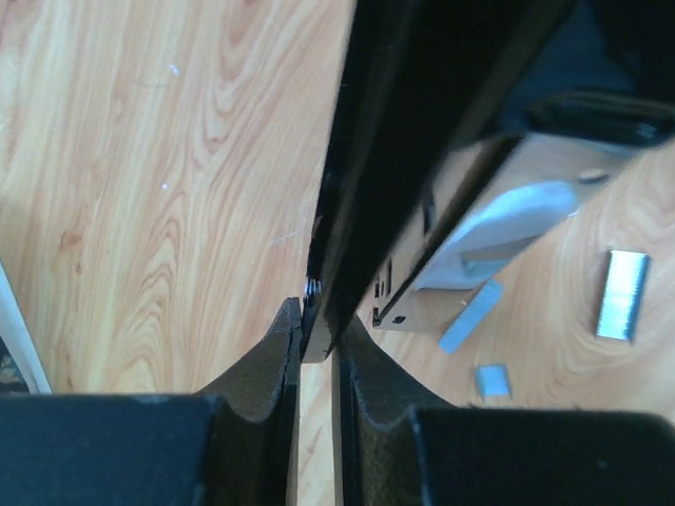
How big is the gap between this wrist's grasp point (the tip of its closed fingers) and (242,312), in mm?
121

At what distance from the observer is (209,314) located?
26.9cm

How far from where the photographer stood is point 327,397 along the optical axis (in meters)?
0.247

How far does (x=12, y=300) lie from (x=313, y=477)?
0.268m

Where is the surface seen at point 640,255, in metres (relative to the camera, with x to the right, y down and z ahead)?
(0.115, 0.001, 0.176)

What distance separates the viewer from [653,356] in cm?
18.2

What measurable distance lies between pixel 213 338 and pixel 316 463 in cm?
9.4

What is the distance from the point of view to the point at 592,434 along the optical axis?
33 mm

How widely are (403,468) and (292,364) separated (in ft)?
0.176

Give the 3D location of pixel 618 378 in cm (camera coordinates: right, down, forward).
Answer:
(11.5, 5.2, 18.8)

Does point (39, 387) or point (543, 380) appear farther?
point (39, 387)

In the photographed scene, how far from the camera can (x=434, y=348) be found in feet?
0.712

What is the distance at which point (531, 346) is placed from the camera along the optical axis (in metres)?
0.199

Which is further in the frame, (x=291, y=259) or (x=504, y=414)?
(x=291, y=259)

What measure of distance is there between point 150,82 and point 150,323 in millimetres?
147

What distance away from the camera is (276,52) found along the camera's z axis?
220 millimetres

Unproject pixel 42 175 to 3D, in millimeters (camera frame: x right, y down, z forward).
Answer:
(-202, -53, 305)

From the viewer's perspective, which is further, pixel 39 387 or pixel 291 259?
pixel 39 387

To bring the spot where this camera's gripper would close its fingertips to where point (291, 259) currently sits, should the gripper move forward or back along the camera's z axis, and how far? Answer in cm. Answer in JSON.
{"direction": "forward", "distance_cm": 9.0}

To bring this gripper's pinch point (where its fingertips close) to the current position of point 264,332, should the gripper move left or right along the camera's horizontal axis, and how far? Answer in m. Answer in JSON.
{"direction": "left", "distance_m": 0.035}

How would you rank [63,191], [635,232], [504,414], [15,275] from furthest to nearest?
[15,275], [63,191], [635,232], [504,414]

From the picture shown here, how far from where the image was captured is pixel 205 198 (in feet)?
0.833

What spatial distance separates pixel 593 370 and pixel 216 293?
7.57 inches

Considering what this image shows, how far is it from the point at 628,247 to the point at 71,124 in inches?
12.27

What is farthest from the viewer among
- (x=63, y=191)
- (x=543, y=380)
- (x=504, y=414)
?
(x=63, y=191)

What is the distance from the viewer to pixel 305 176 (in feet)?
0.743

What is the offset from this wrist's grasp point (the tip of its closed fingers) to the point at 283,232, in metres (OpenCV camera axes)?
(-0.022, -0.030, 0.089)
